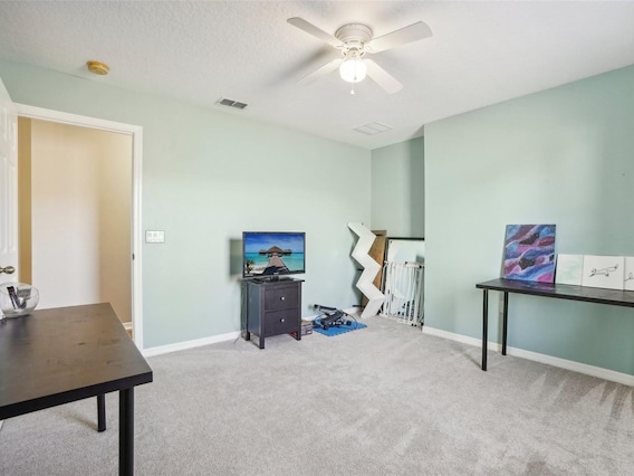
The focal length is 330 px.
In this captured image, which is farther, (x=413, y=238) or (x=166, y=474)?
(x=413, y=238)

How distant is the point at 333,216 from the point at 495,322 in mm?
2402

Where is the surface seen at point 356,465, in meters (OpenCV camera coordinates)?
(0.20, 1.16, 1.67)

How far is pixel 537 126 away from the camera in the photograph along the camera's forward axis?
9.77 ft

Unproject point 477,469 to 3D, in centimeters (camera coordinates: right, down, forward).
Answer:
(81, 116, 162)

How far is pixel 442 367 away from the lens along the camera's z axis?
2872 millimetres

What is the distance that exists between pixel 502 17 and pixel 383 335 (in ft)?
10.1

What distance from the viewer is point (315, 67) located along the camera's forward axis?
2.61 meters

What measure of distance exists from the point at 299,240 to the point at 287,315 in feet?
2.87

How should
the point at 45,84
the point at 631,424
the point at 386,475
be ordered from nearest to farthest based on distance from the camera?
the point at 386,475
the point at 631,424
the point at 45,84

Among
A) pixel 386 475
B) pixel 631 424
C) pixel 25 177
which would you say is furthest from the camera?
pixel 25 177

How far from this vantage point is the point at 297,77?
279 centimetres

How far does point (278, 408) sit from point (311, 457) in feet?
1.77

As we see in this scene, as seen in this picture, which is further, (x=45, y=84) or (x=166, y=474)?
(x=45, y=84)

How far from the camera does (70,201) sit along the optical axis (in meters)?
3.80

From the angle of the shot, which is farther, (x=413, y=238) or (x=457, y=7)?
(x=413, y=238)

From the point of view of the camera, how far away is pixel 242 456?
1766mm

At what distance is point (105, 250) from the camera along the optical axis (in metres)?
3.99

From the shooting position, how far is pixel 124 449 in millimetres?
1061

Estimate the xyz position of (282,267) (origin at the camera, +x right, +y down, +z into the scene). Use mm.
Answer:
(-379, 335, 3754)

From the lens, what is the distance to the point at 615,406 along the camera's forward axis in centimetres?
216

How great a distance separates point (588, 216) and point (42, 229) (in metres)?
5.32

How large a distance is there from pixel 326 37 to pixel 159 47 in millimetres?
1270
